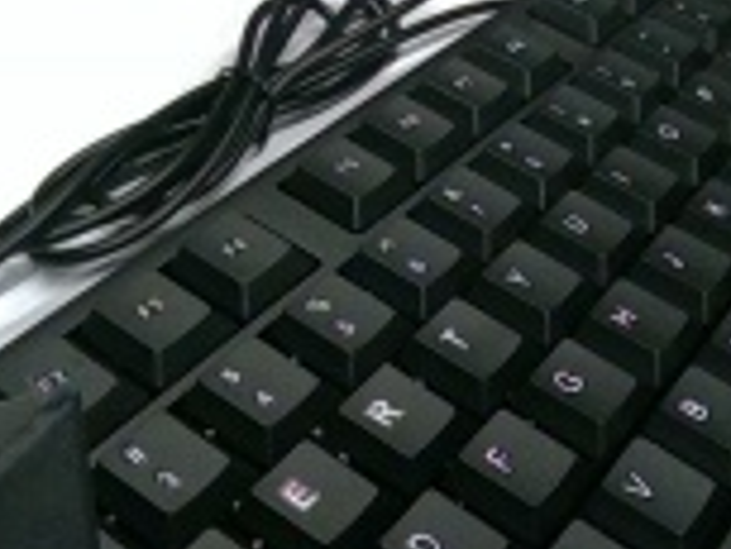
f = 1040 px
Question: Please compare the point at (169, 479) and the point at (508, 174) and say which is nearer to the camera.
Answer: point at (169, 479)

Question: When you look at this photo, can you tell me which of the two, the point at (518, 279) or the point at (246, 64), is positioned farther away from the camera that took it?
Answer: point at (246, 64)

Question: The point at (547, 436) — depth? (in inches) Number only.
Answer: 6.3

